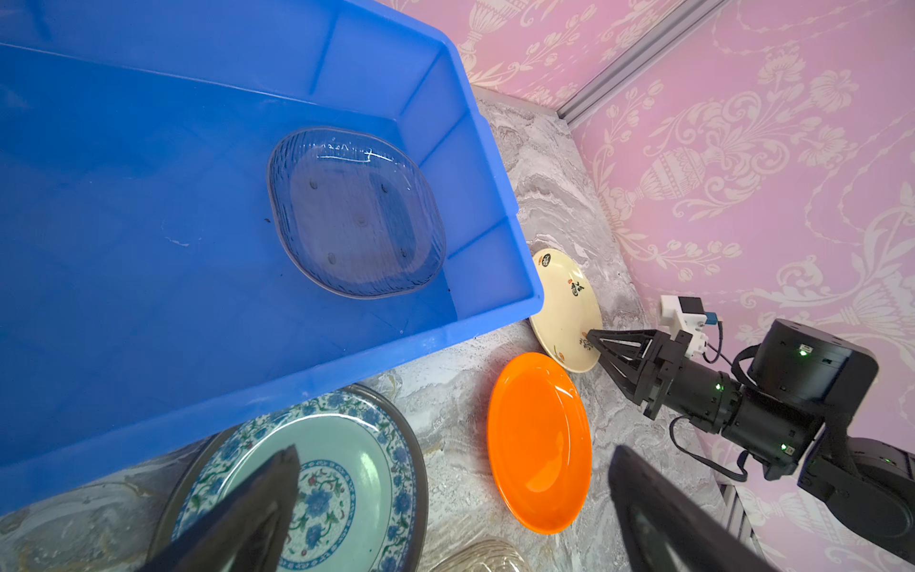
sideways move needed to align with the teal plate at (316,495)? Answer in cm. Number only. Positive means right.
-8.7

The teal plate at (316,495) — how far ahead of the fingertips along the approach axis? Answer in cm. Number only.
6.2

